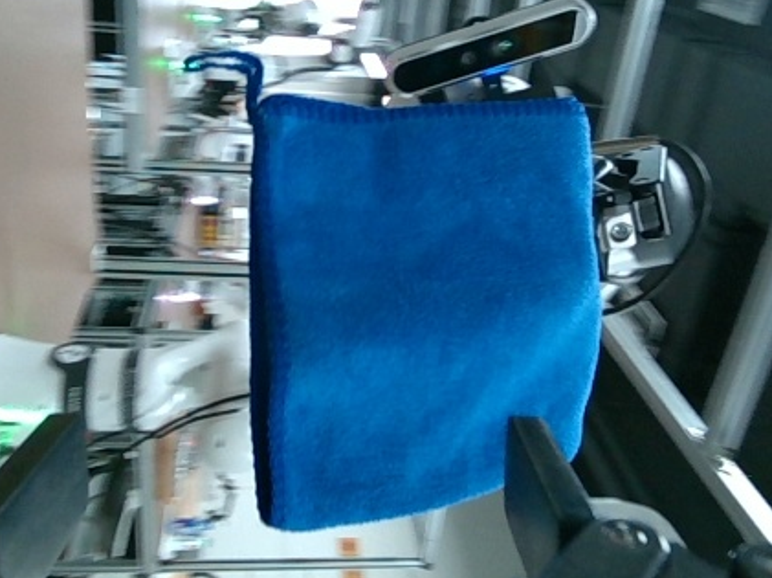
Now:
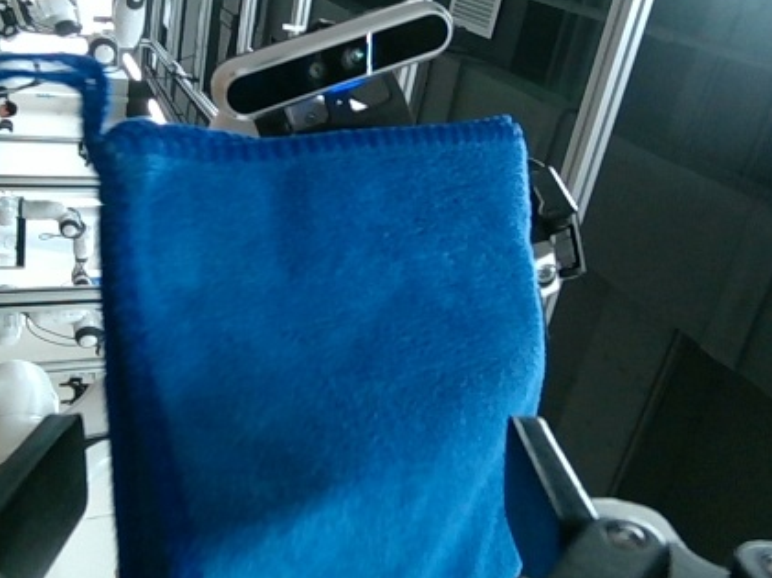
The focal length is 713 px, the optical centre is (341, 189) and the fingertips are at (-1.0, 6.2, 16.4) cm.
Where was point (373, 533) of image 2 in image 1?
[416, 377]
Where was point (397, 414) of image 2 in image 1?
[445, 303]
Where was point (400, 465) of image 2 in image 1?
[441, 335]
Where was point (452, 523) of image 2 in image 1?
[490, 394]
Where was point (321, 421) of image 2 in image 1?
[385, 296]
